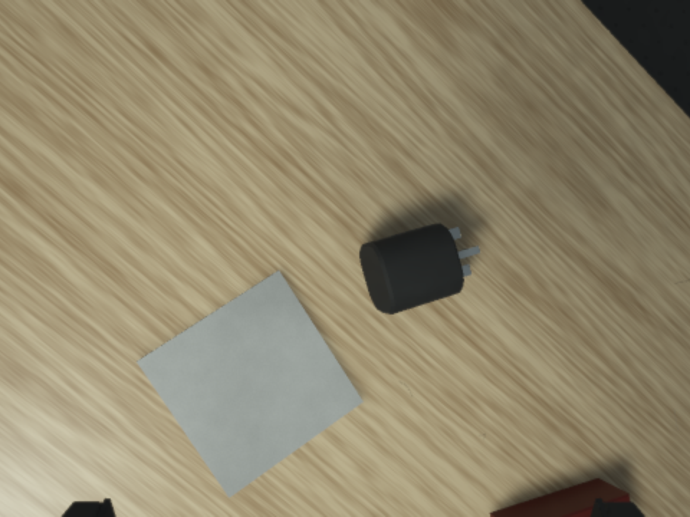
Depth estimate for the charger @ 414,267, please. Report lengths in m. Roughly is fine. 0.32 m
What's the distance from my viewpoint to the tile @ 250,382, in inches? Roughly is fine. 13 in
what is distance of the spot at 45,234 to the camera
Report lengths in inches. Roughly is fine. 13 in
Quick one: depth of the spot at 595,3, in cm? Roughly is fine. 117 cm
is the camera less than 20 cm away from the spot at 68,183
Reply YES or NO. NO
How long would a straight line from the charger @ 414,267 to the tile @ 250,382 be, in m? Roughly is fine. 0.11 m
